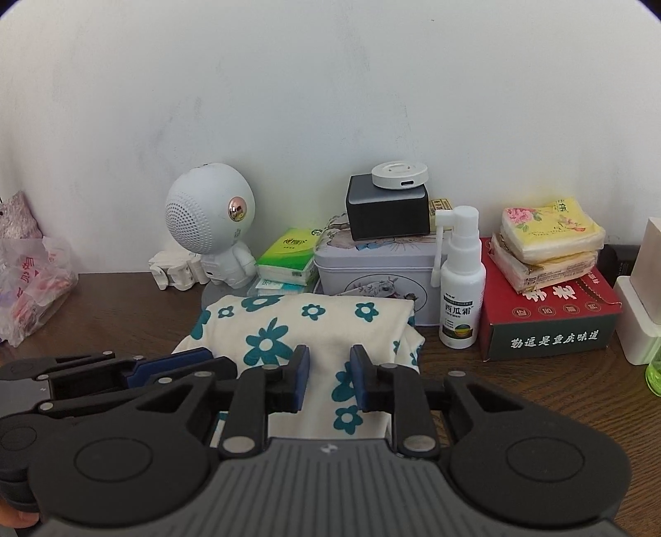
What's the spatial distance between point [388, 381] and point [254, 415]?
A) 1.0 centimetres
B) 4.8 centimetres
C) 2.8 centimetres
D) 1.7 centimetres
B
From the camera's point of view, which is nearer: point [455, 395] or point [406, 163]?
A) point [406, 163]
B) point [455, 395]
B
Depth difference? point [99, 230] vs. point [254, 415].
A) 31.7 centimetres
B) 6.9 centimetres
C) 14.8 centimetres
A
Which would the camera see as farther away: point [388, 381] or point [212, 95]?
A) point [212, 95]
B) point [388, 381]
A
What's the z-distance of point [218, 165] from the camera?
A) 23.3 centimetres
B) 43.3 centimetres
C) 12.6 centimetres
A
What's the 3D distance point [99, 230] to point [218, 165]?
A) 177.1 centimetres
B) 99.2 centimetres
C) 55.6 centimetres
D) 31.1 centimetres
D
